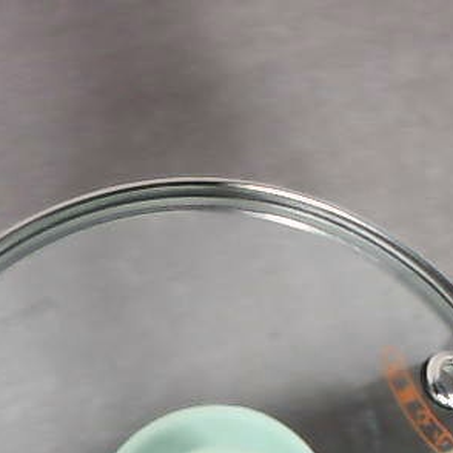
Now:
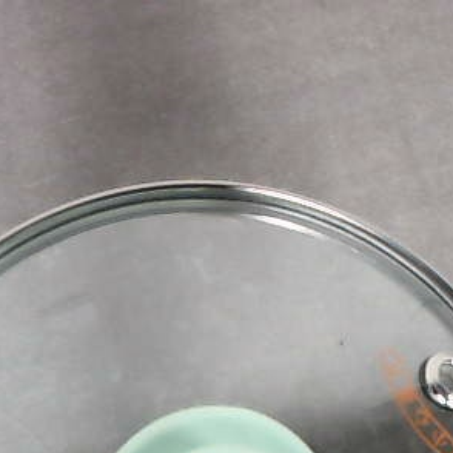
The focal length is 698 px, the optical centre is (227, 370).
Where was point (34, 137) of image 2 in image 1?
out of view
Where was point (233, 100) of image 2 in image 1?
[149, 104]
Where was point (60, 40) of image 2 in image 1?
out of view
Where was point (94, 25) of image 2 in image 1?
[5, 39]
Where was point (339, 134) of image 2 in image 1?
[259, 129]
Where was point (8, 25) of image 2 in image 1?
out of view
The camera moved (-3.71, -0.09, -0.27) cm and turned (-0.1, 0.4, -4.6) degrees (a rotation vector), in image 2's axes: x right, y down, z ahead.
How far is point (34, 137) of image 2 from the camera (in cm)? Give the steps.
Match in image 1: out of view, so can't triangulate
Depth ≈ 38.6 cm
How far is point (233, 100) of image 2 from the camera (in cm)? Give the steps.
Match in image 1: (149, 104)
Lens distortion: small
With the camera's turn undone = (149, 104) rotated by (0.1, -0.4, 4.6) degrees = (166, 97)
Parallax in x = 166 - 233 = -67 px
Pixels from centre = 166 - 227 = -61 px
Depth = (focal length · move right - pixels from centre · move ahead) / parallax = (698 · (-3.71) - (-61) · (-0.27)) / (-67) = (-2589.58 - 16.47) / (-67) = -2606.05 / (-67) = 38.9 cm
